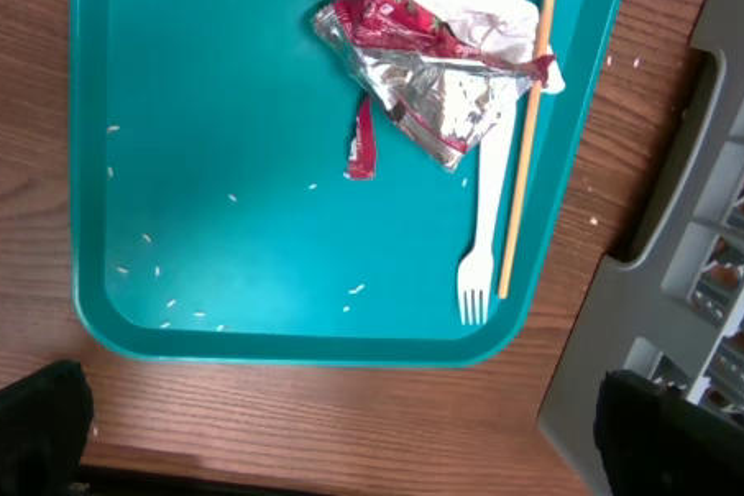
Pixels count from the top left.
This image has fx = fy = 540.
gripper has to go right for the foil wrapper at x=444, y=86?
Yes

Estimate the camera's range to the foil wrapper at x=444, y=86. A rough figure will do.
About 30 cm

